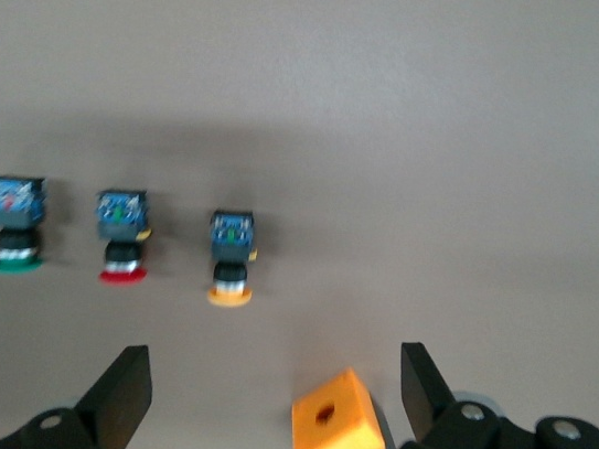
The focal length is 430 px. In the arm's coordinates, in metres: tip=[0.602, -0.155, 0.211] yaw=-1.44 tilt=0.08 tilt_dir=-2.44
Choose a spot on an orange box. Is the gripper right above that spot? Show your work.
Orange box: at (334, 419)
Where the gripper would land: (278, 218)
Gap right in the image ~ 0.044 m
Gap up in the image ~ -0.171 m
Image right, in the arm's axes = (cos(yaw), sin(yaw)) = (cos(-1.44), sin(-1.44)) = (0.130, -0.991)
Image up, in the arm's axes = (-sin(yaw), cos(yaw)) = (0.991, 0.130)
Move = gap right * image right + gap up * image up = 0.044 * (0.130, -0.991) + (-0.171) * (0.991, 0.130) = (-0.164, -0.066) m
Goal = tip + move = (0.602, -0.155) + (-0.164, -0.066) = (0.438, -0.221) m
Distance to move = sqrt((-0.164)**2 + (-0.066)**2) = 0.177 m
Lined up (within 0.02 m)? 0.177 >= 0.02, so no
